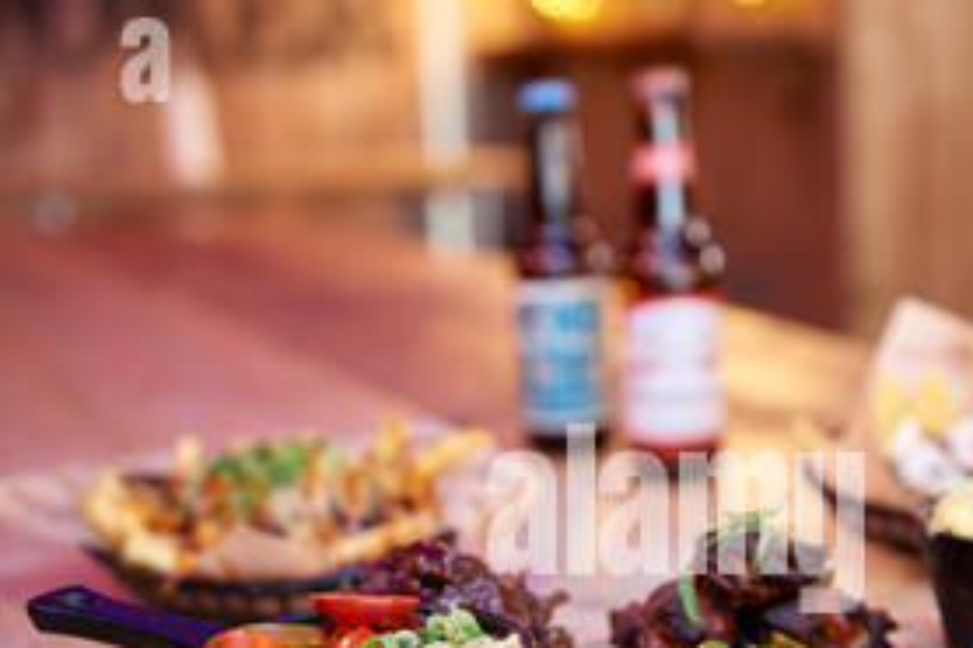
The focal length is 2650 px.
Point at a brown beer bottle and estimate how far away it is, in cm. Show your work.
Location: (670, 285)
Edges: (663, 68), (673, 464)
Size in pixels = sqrt((673 - 663)^2 + (464 - 68)^2) = 396 px
True size ≈ 21.2 cm
Distance = focal length * true size / size in pixels = 2650 * 21.2 / 396 = 141.9 cm
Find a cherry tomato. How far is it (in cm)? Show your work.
Location: (365, 611)
Edges: (316, 607), (411, 611)
Size in pixels = sqrt((411 - 316)^2 + (611 - 607)^2) = 95 px
True size ≈ 3.4 cm
Distance = focal length * true size / size in pixels = 2650 * 3.4 / 95 = 94.8 cm
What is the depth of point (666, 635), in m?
1.03
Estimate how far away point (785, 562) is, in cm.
100.7
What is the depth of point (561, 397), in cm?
152.0
